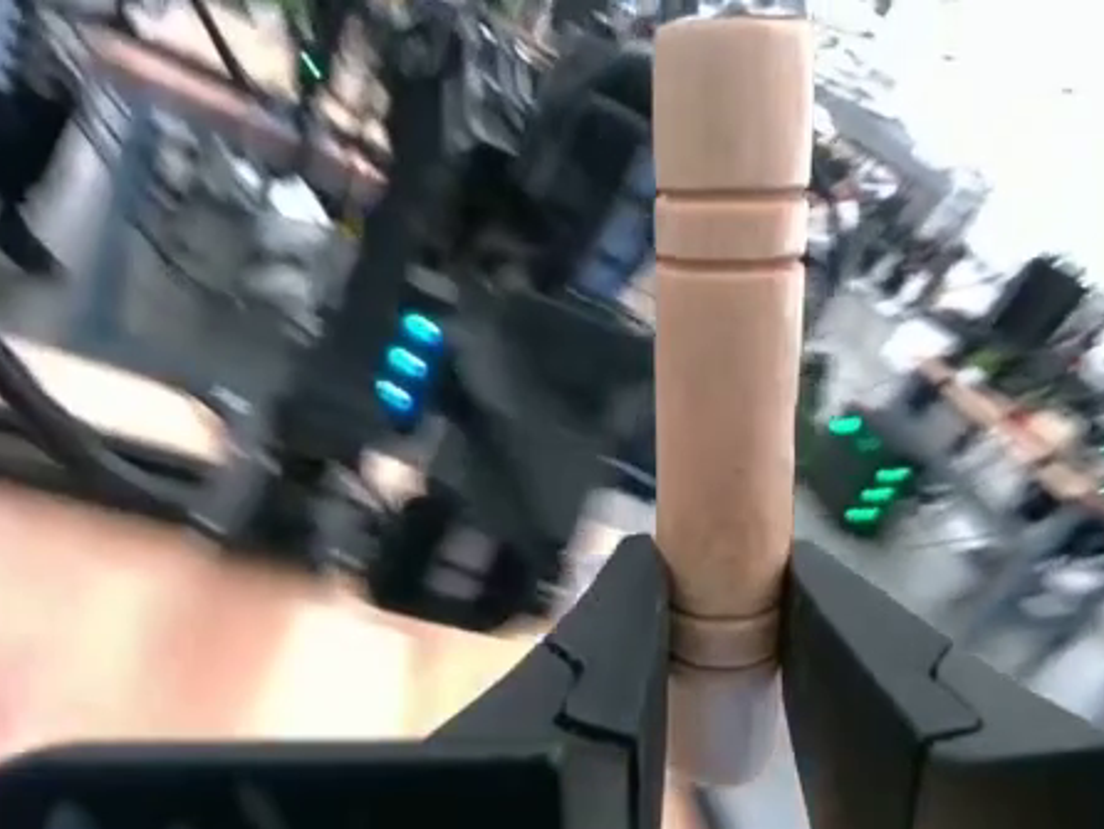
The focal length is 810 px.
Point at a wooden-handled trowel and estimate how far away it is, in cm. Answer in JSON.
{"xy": [728, 295], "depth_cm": 8.9}
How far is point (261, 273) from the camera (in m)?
2.544
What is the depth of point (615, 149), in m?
0.239
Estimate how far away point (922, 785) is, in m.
0.061
